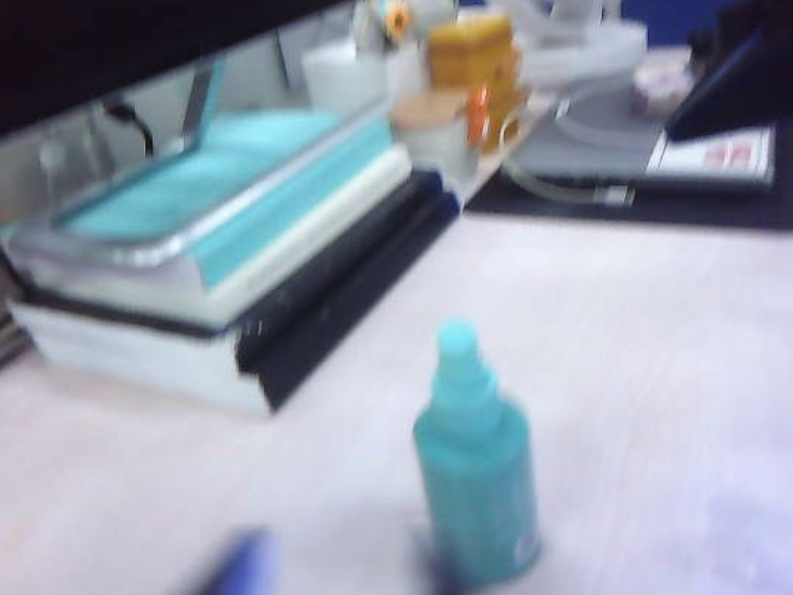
Operator: Camera-to-sprayer at 478,463 range, in cm? Tell me briefly.
Robot: 25.0 centimetres, roughly.
Operator: does the gripper need to shift left to line up with the sprayer at 478,463
Robot: no
